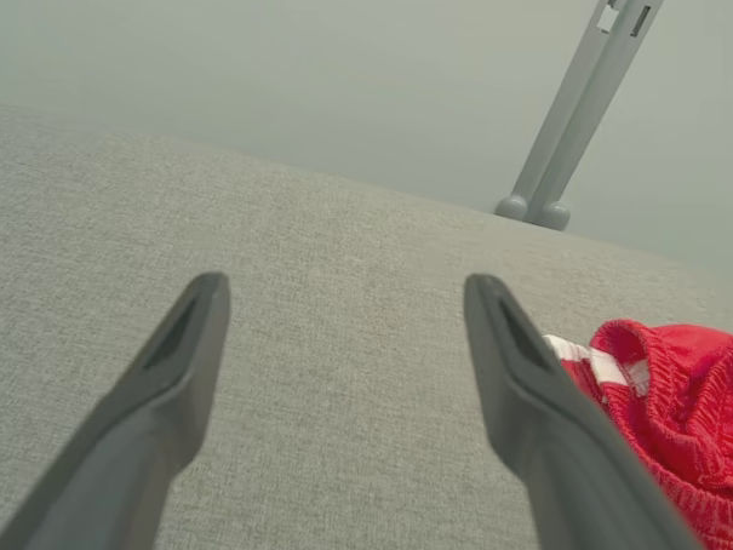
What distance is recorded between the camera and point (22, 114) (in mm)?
377

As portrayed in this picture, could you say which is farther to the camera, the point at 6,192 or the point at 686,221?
the point at 686,221

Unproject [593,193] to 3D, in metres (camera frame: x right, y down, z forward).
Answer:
(0.273, -0.099, 0.727)

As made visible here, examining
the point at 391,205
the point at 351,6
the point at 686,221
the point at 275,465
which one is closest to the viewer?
the point at 275,465

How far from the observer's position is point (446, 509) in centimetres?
22.3

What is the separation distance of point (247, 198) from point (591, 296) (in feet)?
0.72

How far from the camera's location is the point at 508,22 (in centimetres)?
59.8

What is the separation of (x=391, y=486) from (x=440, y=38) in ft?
1.65

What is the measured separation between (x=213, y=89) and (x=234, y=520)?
0.53 m

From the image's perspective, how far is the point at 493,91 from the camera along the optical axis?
0.64m

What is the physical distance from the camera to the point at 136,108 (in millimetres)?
637

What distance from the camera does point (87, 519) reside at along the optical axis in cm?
6.4

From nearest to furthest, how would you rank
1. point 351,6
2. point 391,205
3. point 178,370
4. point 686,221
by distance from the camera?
point 178,370 < point 391,205 < point 351,6 < point 686,221

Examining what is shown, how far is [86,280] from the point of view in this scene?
10.41 inches

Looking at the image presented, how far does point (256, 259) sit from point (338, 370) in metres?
0.08

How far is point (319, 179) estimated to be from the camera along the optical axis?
402 millimetres

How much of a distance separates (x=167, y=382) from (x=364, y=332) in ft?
0.67

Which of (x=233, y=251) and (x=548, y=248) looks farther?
(x=548, y=248)

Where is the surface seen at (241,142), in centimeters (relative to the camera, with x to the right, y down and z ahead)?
(-14.2, -15.3, 66.8)

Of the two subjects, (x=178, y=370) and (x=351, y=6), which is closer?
(x=178, y=370)

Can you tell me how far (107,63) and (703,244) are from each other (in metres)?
0.75

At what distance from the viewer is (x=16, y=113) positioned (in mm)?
379

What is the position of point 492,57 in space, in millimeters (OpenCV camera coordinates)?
(132, -227, 619)
